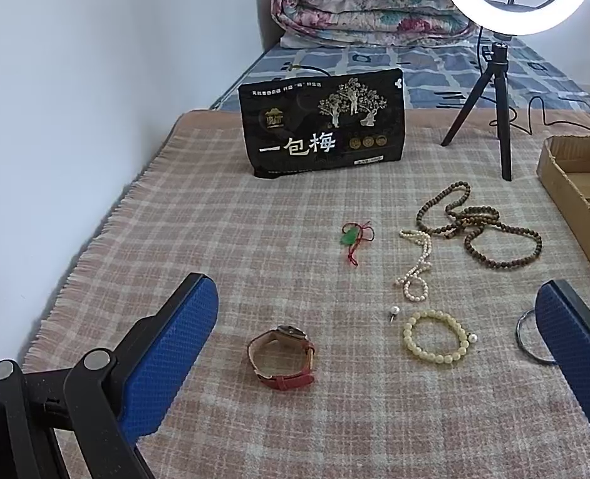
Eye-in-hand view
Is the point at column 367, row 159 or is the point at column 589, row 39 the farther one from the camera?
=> The point at column 589, row 39, it's more distant.
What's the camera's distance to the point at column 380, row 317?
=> I'd say 37 centimeters.
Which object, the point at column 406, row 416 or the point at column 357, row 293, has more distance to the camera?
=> Farther: the point at column 357, row 293
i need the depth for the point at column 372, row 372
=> About 32 centimeters.
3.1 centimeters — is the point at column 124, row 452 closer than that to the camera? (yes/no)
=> No
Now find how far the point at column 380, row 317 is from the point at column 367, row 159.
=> It's about 29 centimeters.
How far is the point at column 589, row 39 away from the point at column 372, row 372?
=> 204 centimeters
